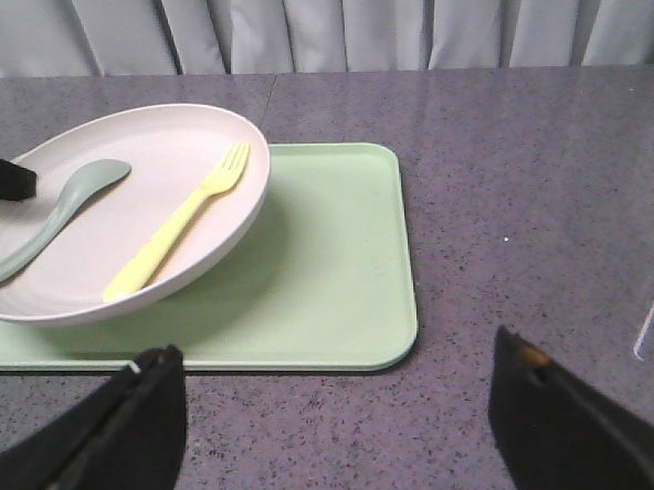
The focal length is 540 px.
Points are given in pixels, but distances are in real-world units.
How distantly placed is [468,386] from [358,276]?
114 millimetres

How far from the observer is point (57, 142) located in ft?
1.522

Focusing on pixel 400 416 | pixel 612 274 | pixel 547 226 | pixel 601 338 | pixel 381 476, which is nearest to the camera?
pixel 381 476

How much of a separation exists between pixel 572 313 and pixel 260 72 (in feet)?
1.606

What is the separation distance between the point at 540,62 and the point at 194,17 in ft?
1.396

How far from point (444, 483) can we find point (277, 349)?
0.129m

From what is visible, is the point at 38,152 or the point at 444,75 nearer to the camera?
the point at 38,152

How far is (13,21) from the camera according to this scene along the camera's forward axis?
670 mm

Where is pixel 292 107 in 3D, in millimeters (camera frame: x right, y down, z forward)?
(-41, -160, 631)

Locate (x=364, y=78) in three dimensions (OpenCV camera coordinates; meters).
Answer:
(0.047, -0.209, 0.682)

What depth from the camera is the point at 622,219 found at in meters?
0.448

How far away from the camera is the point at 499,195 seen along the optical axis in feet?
1.575

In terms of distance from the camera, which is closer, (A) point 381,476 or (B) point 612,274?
(A) point 381,476

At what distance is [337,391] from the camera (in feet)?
1.099

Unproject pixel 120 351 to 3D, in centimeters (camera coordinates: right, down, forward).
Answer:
(-13.6, 7.0, 36.1)

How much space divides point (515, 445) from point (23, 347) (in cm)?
35.8

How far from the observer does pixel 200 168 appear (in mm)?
474

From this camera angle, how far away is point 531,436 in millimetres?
96

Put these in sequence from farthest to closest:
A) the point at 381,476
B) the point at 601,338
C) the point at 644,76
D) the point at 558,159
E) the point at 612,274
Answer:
the point at 644,76
the point at 558,159
the point at 612,274
the point at 601,338
the point at 381,476

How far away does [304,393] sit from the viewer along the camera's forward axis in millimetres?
335

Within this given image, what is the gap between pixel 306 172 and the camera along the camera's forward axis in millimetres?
517

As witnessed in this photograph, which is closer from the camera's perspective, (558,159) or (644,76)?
(558,159)

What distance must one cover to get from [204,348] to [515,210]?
0.916 feet
